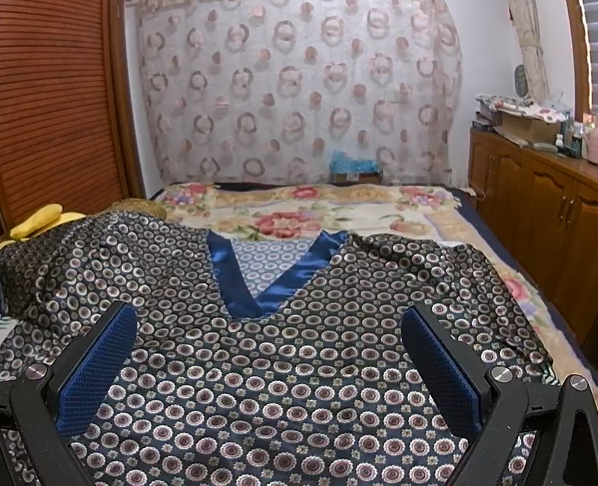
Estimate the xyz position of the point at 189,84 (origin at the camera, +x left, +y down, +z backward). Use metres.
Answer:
(0.745, -1.085, -1.912)

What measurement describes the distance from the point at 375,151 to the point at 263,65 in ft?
3.08

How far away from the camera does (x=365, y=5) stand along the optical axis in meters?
1.61

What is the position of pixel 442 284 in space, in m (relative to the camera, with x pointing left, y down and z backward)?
(-0.174, 0.053, -0.359)

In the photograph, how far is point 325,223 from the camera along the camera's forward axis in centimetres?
120.3

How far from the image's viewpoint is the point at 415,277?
38.6 cm

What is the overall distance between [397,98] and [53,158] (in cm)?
194.0

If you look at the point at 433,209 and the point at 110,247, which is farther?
the point at 433,209

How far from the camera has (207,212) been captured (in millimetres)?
1342

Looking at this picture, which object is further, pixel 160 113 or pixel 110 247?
pixel 160 113

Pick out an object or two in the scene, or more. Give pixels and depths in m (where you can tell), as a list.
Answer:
- wooden cabinet [579, 232]
- floral blanket [319, 216]: 1.270 m
- V-neck [273, 278]: 0.407 m

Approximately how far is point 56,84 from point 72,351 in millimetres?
1198

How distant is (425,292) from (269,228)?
871 millimetres

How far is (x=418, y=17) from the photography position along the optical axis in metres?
1.60

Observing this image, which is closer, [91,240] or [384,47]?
[91,240]

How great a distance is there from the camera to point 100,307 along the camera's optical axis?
0.33m

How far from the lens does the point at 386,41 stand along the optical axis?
1.71 m

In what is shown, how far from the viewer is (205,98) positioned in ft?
6.42
